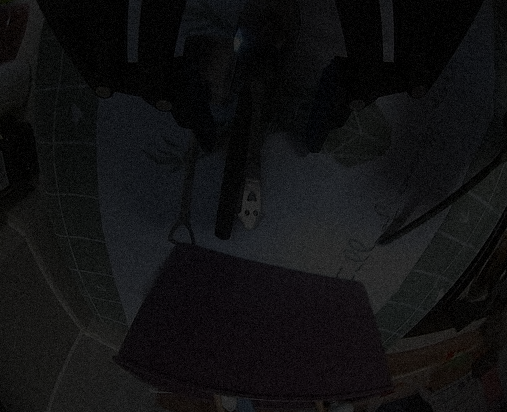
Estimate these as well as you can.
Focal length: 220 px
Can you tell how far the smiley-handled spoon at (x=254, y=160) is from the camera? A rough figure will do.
roughly 5 in
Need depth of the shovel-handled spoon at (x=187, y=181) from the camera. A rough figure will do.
roughly 6 in
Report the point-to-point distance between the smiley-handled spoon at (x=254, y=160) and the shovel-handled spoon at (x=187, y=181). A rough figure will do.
roughly 2 in
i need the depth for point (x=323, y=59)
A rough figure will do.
roughly 4 in
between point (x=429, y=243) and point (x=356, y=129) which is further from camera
point (x=429, y=243)
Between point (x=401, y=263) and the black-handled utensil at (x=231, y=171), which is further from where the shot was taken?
point (x=401, y=263)
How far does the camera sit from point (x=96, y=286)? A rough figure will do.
roughly 8 in
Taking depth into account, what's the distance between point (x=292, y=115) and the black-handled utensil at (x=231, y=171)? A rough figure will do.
roughly 2 in
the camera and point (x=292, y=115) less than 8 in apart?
yes
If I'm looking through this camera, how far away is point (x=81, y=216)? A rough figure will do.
roughly 6 in
